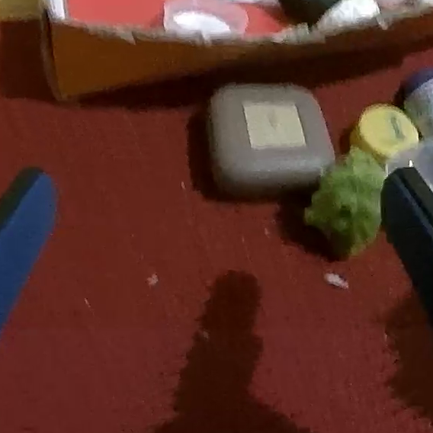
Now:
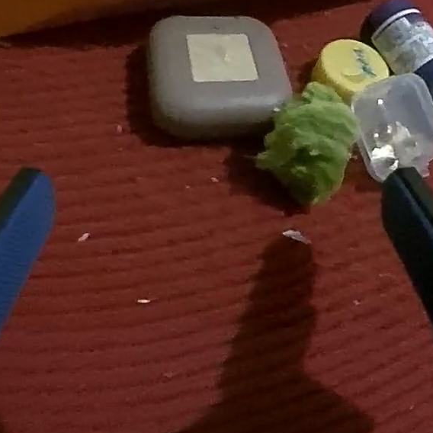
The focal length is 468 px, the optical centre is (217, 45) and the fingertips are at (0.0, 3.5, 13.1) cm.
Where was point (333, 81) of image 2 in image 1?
[370, 145]
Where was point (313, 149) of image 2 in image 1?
[353, 207]
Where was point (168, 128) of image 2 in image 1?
[226, 188]
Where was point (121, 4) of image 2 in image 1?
[183, 72]
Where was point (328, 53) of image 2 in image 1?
[366, 119]
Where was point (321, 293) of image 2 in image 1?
[356, 329]
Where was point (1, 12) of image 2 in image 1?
[74, 79]
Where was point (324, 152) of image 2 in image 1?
[362, 210]
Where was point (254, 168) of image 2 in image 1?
[302, 223]
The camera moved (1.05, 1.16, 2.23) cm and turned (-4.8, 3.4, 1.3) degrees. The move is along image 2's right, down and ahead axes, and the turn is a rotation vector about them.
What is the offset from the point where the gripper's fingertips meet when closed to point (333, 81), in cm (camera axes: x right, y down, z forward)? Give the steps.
Match in image 1: (370, 145)
Lens distortion: too large to triangulate
Depth by eye ≈ 17.2 cm
Right of the camera ≈ 4.4 cm
Down from the camera ≈ 1.4 cm
Offset = (right, down, depth) − fingertips = (4.4, 1.4, 17.2) − (0.0, 3.5, 13.1) = (4.4, -2.1, 4.1) cm
Between the fingers? no
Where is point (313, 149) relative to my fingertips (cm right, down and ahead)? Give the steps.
Match in image 1: (353, 207)
Lens distortion: too large to triangulate
Depth by eye ≈ 13.1 cm
Right of the camera = (x − centre x) × depth / focal length = (313 − 217) × 13.1 / 468 = 2.7 cm
Down from the camera = (y − centre y) × depth / focal length = (149 − 45) × 13.1 / 468 = 2.9 cm
Offset = (right, down, depth) − fingertips = (2.7, 2.9, 13.1) − (0.0, 3.5, 13.1) = (2.7, -0.6, 0.0) cm
Between the fingers? maybe
